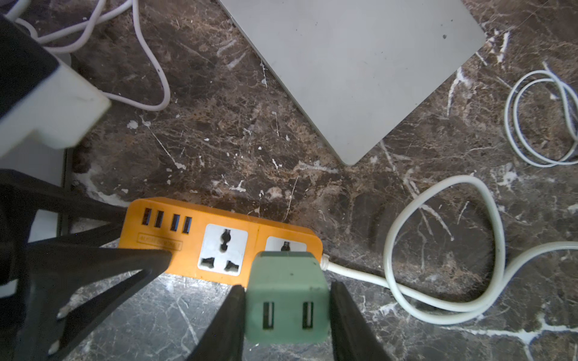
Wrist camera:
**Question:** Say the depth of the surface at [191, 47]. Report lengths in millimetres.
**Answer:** 200 mm or so.

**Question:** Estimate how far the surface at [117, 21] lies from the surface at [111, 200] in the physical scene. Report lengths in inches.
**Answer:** Approximately 6.3 in.

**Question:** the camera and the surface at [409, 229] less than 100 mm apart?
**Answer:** No

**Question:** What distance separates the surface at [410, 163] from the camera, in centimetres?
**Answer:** Depth: 21.8 cm.

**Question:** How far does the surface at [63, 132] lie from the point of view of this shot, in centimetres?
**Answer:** The surface at [63, 132] sits about 8.6 cm away.

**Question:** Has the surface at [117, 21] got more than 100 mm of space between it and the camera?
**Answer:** Yes

